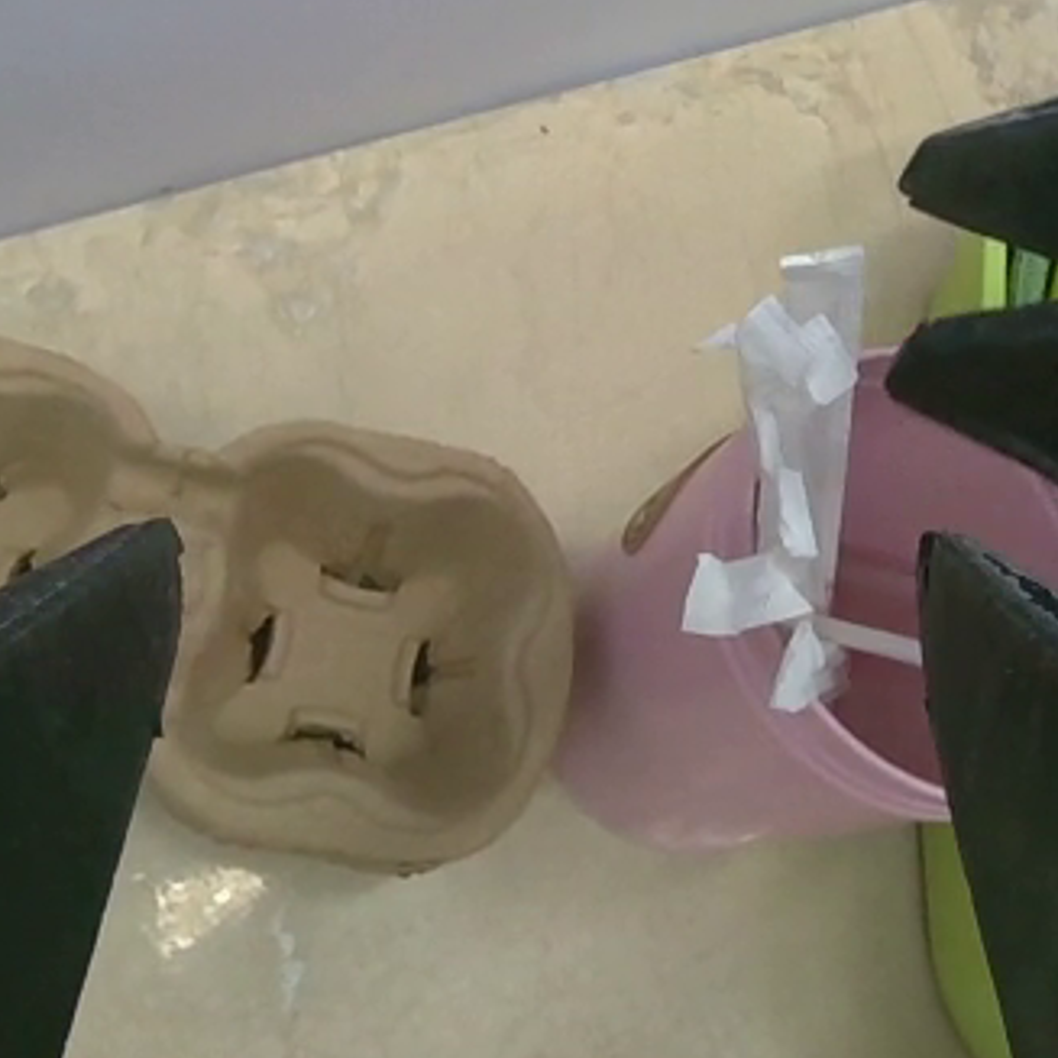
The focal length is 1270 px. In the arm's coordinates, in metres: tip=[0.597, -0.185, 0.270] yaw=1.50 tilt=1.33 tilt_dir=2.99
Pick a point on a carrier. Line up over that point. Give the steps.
Carrier: pixel (218, 538)
Going straight down, the gripper lands at: (337, 787)
Offset right in the image ≈ -0.035 m
Offset up in the image ≈ 0.058 m
Image right, in the arm's axes = (cos(yaw), sin(yaw)) = (cos(1.50), sin(1.50)) = (0.071, 0.997)
Image up, in the arm's axes = (-sin(yaw), cos(yaw)) = (-0.997, 0.071)
Move = offset right × image right + offset up × image up = -0.035 × (0.071, 0.997) + 0.058 × (-0.997, 0.071) = (-0.060, -0.031) m
Goal = tip + move = (0.597, -0.185) + (-0.060, -0.031) = (0.537, -0.216) m
Length of the move = √((-0.060)² + (-0.031)²) = 0.068 m
Lined up before the move (within 0.02 m)? 0.068 ≥ 0.02, so no
